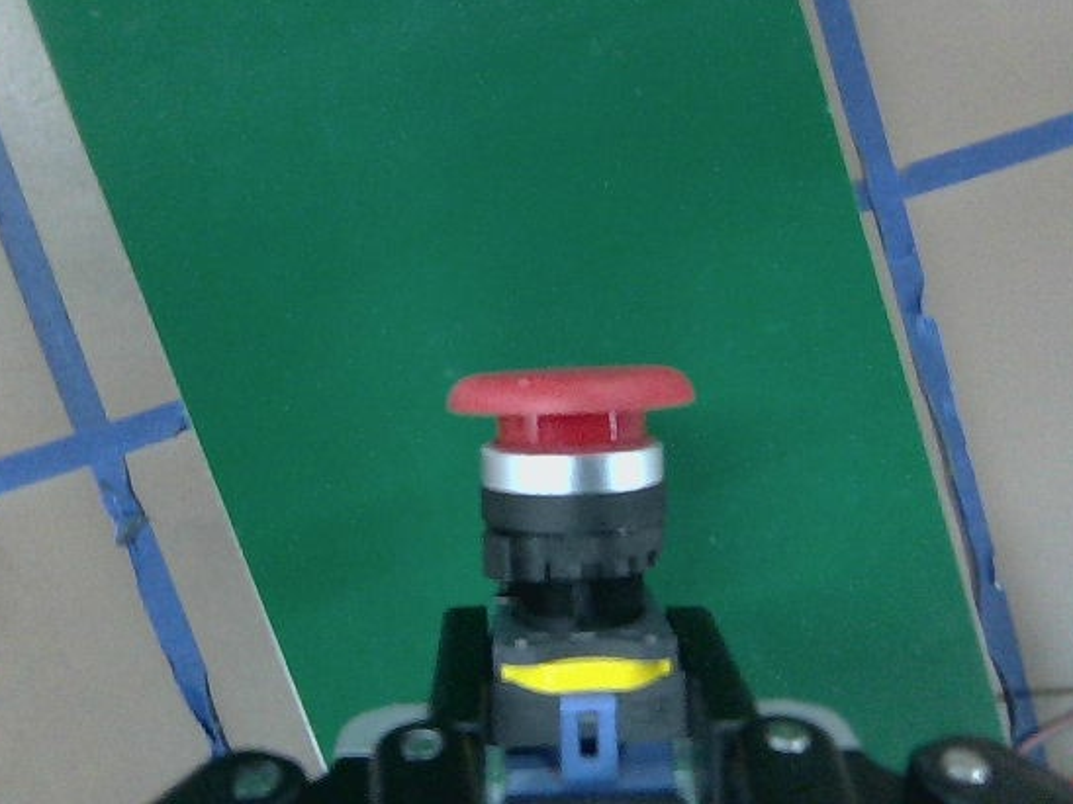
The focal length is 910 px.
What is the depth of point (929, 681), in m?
0.20
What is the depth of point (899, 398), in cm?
19.4
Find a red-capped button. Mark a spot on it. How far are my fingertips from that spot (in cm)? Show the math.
Where the fingertips would meet: pixel (577, 668), depth ≈ 16.0 cm
Red-capped button: pixel (559, 407), depth ≈ 14.1 cm
Forward = object depth − fingertip depth = 14.1 − 16.0 = -1.9 cm
Right of the fingertips ≈ -0.4 cm
Down from the fingertips ≈ -4.8 cm
Distance = √(forward² + right² + down²) = √((-1.9)² + (-0.4)² + (-4.8)²) = 5.2 cm
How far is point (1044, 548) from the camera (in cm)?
27.6
